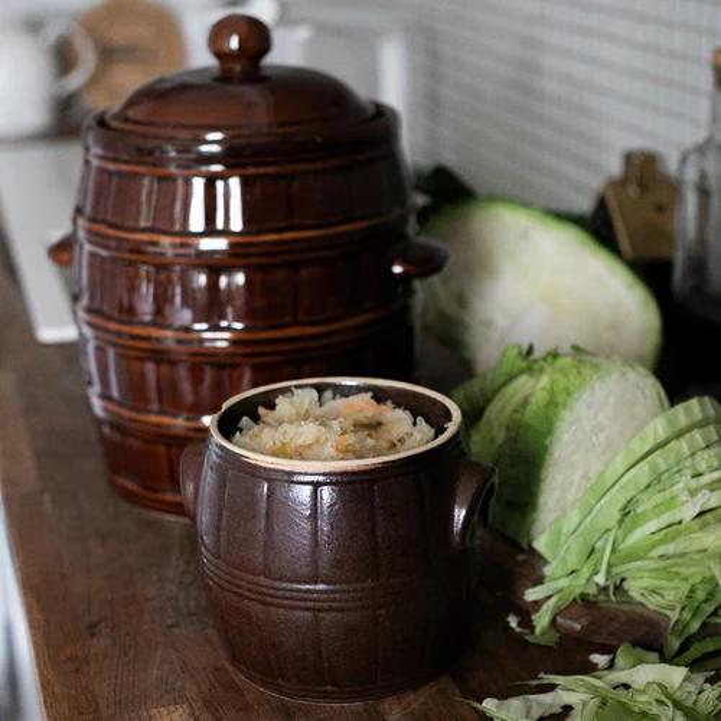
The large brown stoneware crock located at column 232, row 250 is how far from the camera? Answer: 124 cm.
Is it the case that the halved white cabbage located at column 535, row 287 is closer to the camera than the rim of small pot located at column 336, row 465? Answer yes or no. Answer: No.
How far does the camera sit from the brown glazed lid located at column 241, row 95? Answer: 126 cm.
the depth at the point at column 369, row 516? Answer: 107 cm.
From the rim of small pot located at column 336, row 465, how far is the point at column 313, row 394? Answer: 11 cm.
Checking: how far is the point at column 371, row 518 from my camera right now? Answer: 107 cm.
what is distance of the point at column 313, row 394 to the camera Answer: 116 cm.
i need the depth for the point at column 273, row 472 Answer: 107 cm.
